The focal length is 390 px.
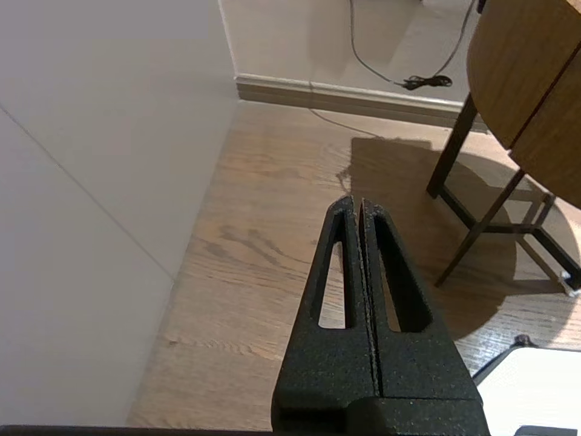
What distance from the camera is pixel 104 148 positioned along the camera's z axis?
57.8 cm

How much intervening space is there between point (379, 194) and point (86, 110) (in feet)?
2.065

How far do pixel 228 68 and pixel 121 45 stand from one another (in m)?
0.435

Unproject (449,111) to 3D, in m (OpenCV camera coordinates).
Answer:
(0.405, -0.271, 0.972)

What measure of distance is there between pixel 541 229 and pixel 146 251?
0.794 meters

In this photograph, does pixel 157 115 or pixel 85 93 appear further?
pixel 157 115

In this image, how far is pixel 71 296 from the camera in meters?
0.552

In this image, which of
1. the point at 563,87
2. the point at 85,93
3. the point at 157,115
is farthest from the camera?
the point at 157,115

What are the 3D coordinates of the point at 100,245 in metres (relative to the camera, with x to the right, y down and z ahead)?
(-0.277, 0.040, 0.601)

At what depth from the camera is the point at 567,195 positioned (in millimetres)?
380

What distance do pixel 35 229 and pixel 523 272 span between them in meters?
0.871

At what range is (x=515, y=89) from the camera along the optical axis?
0.380m

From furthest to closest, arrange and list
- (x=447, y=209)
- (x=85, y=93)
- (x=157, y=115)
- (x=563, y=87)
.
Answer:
(x=447, y=209), (x=157, y=115), (x=85, y=93), (x=563, y=87)

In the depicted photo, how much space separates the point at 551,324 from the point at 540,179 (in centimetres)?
52.1

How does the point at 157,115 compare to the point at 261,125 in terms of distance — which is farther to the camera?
the point at 261,125

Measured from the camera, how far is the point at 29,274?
47.9 centimetres

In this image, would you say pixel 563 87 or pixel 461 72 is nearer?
pixel 563 87

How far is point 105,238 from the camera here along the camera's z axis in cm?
60.8

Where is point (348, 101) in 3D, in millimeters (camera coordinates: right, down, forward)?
(154, -305, 1025)

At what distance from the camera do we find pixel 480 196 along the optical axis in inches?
35.85

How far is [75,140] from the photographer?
520 mm

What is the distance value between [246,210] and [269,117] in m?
0.290

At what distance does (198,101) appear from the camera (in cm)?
85.3
